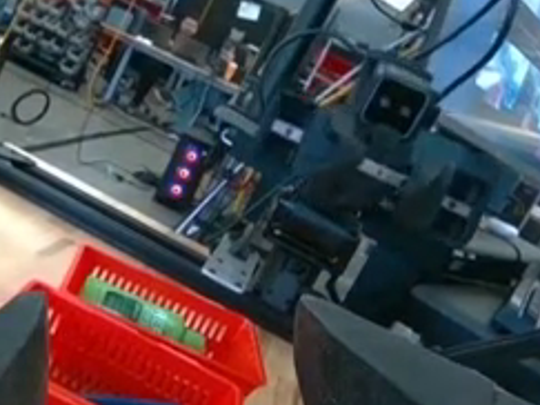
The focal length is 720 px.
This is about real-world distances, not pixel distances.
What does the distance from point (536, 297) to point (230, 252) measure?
14.92 inches

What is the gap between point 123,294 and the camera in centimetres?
45.3

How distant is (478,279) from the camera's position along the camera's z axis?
0.85m

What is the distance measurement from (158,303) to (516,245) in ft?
1.94

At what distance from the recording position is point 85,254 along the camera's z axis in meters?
0.45

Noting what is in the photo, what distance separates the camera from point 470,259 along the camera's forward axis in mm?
822

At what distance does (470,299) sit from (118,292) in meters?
0.46

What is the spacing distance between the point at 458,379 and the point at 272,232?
62.8 cm

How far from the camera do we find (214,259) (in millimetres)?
678

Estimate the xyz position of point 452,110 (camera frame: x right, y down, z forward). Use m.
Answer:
(0.180, -0.095, 0.794)

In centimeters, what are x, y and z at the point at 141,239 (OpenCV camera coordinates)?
(-11.7, 3.3, 64.4)

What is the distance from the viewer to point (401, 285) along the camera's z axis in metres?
0.77

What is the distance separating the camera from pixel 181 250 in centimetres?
67.4

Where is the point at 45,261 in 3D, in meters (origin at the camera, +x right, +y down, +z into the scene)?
(-0.172, 0.046, 0.534)

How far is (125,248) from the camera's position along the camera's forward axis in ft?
2.11

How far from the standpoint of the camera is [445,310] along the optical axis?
75.2cm
